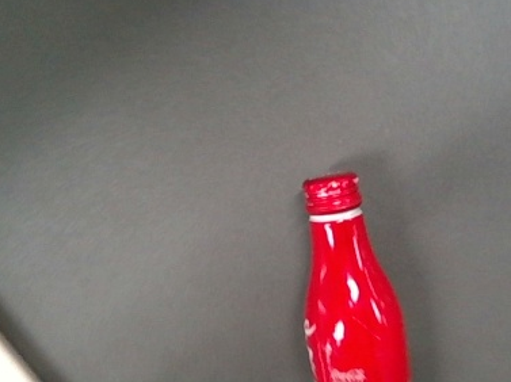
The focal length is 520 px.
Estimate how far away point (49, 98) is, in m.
0.285
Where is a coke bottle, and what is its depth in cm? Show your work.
Location: (353, 325)
Edges: (309, 359), (405, 342)
Apparent size = sqrt((405 - 309)^2 + (359 - 342)^2) = 97 px
True size ≈ 4.8 cm
Distance from the camera = focal length * true size / apparent size = 520 * 4.8 / 97 = 25.7 cm
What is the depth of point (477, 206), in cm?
28.5
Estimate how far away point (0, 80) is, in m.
0.285
